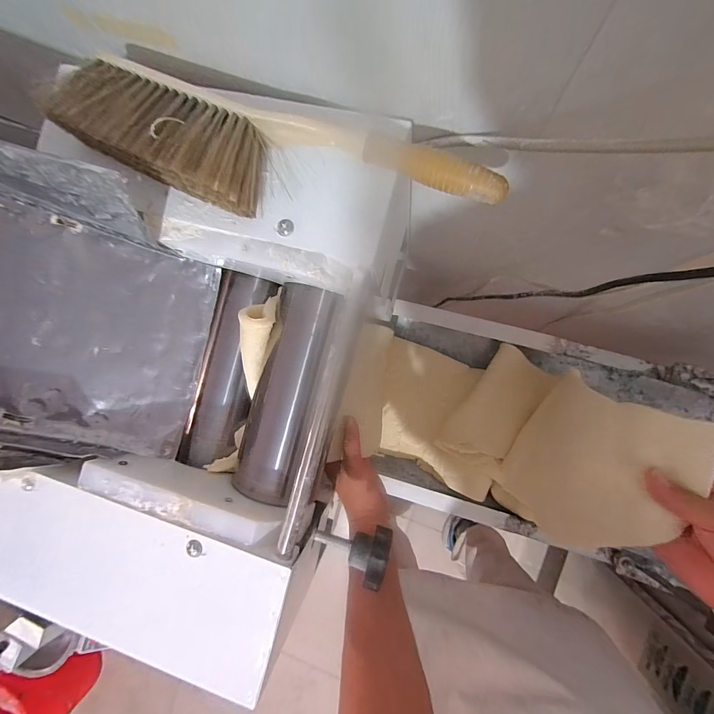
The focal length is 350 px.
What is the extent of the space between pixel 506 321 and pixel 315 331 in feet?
1.904

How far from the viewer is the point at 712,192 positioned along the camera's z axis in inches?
8.51

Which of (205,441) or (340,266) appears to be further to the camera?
(205,441)

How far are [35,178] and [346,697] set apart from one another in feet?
1.762

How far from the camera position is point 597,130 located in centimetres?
24.0

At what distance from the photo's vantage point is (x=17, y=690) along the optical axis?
1.087 meters

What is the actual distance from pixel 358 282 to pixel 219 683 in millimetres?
364

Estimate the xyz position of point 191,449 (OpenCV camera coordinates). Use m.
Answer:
(-0.193, 0.108, 0.406)

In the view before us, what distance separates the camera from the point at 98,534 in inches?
13.13

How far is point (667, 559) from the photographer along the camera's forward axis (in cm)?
34.2

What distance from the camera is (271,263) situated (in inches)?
12.18

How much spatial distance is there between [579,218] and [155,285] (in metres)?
0.461

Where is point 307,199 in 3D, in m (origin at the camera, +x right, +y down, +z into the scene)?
(-0.043, -0.138, 0.305)

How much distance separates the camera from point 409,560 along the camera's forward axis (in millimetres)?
956

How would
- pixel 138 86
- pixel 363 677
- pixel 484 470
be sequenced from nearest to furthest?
pixel 138 86
pixel 363 677
pixel 484 470

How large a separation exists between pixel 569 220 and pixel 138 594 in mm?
578

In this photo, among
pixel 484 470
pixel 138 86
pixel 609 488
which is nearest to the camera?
pixel 138 86

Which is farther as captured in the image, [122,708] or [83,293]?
[122,708]

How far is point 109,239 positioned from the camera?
0.369 metres

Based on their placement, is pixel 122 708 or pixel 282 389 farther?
pixel 122 708

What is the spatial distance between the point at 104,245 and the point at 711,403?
3.245ft

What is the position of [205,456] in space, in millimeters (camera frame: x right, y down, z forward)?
(-179, 117, 410)

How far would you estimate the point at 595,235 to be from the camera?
0.388 meters
